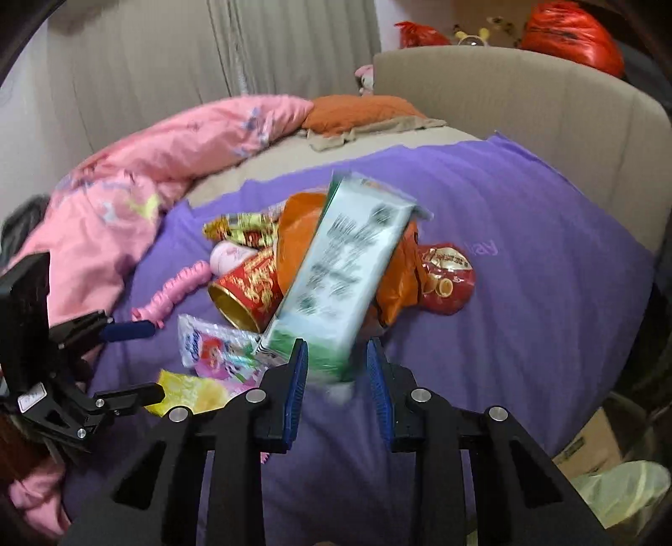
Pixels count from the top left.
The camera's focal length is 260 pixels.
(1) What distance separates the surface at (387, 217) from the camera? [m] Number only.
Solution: 0.170
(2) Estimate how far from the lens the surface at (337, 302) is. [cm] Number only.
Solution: 16.6
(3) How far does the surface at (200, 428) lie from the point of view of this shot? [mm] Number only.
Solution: 65
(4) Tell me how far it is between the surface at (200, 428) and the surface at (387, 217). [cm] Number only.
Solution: 15.9
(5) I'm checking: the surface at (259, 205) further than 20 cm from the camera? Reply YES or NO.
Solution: YES.
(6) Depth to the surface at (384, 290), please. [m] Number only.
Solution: 0.190
